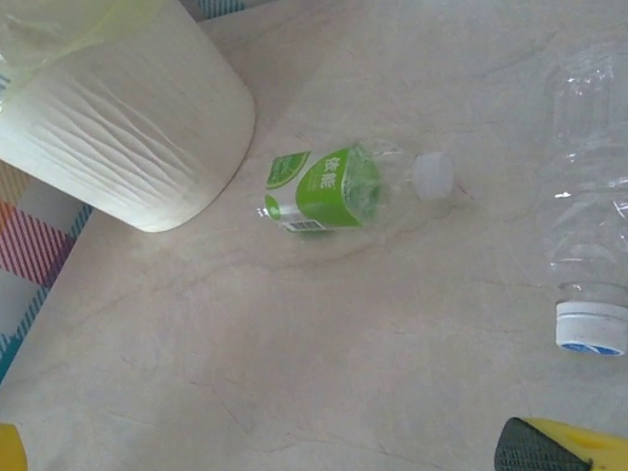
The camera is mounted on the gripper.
the white cap located at [594, 327] camera depth - 234 mm
the white cap located at [594, 327] lateral offset from jaws - Right: 167 mm
